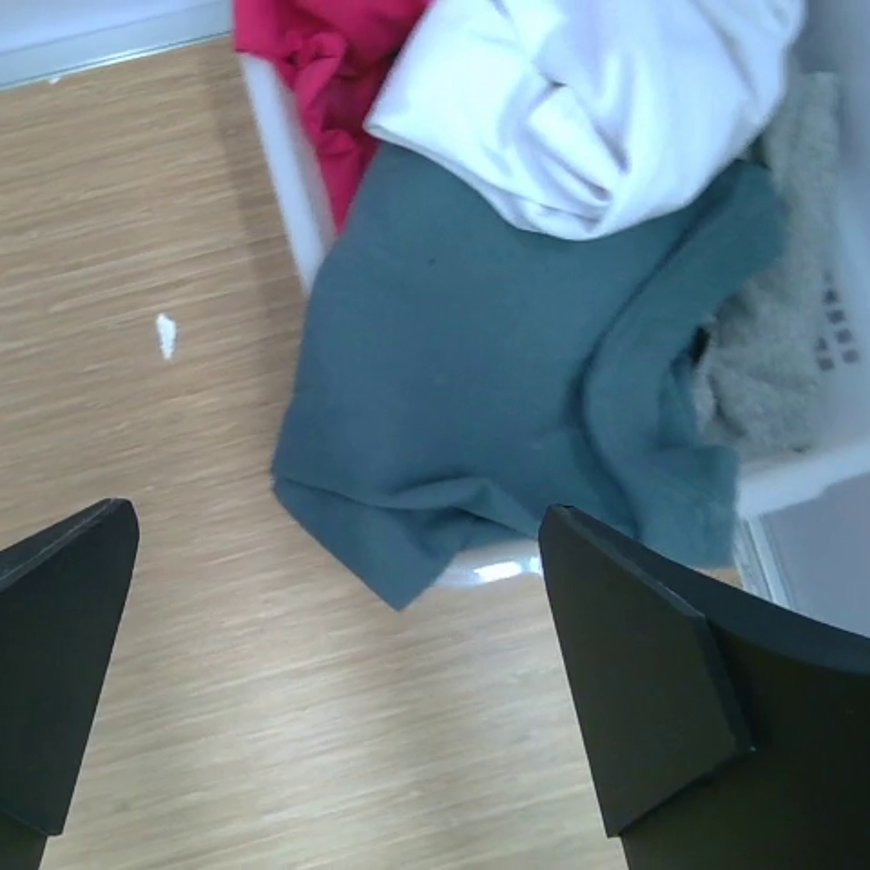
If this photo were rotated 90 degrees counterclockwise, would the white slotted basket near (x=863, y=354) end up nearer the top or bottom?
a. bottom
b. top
b.
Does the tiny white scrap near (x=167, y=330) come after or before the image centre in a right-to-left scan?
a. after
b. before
a.
